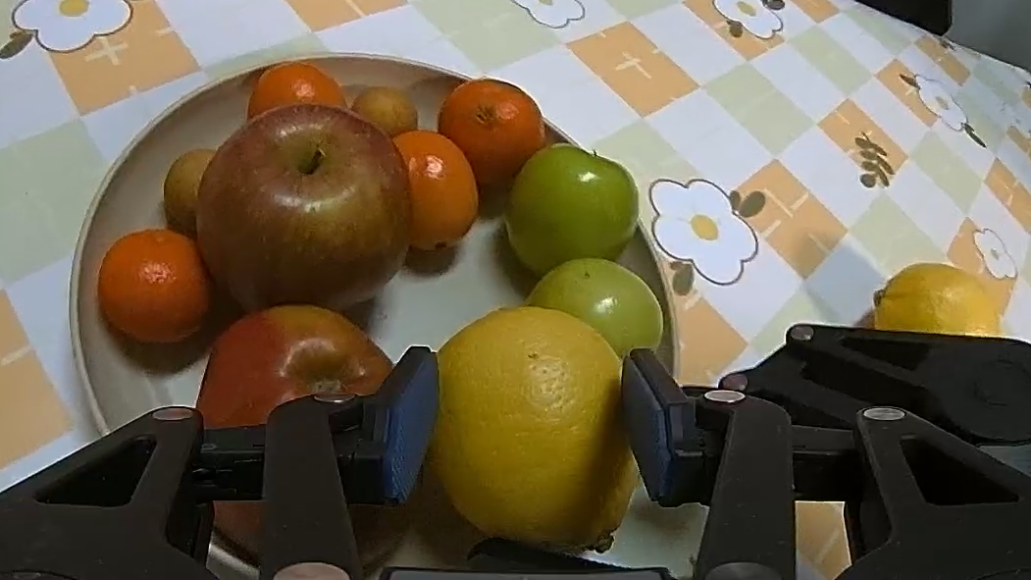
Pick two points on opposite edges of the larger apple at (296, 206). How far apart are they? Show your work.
True span: about 6.0 cm
Endpoints: (196, 210), (410, 203)
Span in the image = sqrt((410 - 196)^2 + (210 - 203)^2) = 214 px
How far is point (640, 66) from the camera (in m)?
0.377
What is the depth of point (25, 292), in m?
0.197
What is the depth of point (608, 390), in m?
0.157
